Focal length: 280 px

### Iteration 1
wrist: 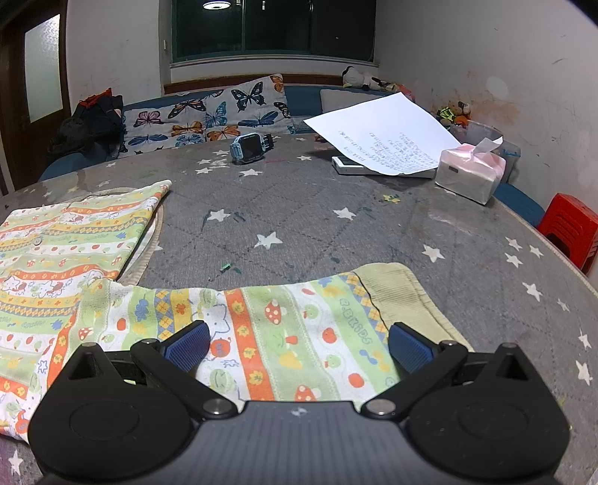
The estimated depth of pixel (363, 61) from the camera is 232.6 centimetres.

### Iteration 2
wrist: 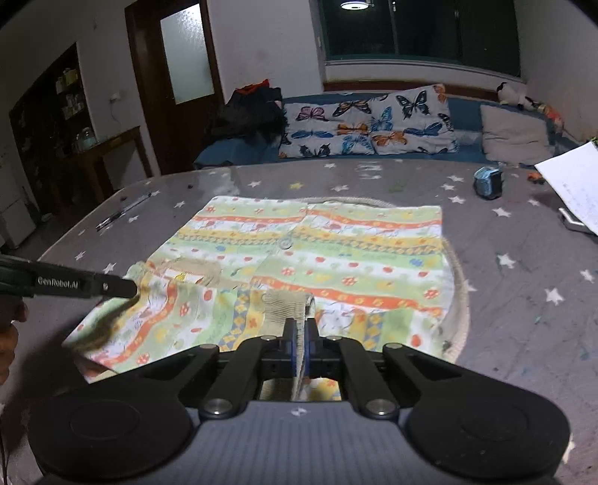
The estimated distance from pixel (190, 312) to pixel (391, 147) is 167.7 centimetres.
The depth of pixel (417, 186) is 40.3 centimetres.
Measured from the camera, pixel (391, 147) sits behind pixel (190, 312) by 134.9 centimetres.

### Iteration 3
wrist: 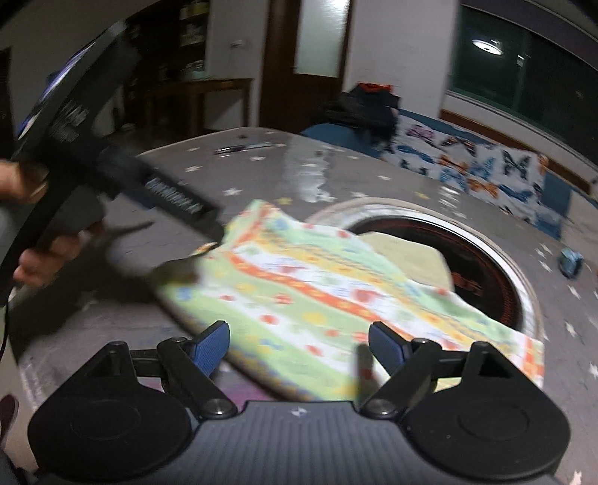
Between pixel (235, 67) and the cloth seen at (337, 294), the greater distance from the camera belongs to pixel (235, 67).
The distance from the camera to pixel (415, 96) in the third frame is 170.6 centimetres.
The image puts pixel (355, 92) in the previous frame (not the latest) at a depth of 175.7 centimetres.
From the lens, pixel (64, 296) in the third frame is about 19.0 centimetres away.
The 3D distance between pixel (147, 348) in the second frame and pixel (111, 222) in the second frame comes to 40.7 centimetres.
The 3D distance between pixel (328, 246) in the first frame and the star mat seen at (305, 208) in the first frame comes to 6.9 centimetres.
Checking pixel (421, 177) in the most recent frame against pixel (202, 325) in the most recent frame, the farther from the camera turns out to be pixel (421, 177) in the most recent frame.
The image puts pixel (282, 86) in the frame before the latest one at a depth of 182.1 centimetres.
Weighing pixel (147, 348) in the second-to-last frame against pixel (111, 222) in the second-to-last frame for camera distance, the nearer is pixel (147, 348) in the second-to-last frame.
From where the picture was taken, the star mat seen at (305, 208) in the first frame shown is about 28.5 centimetres away.
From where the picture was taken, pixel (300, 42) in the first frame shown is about 216.0 centimetres away.
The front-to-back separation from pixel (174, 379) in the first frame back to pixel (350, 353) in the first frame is 8.0 centimetres.
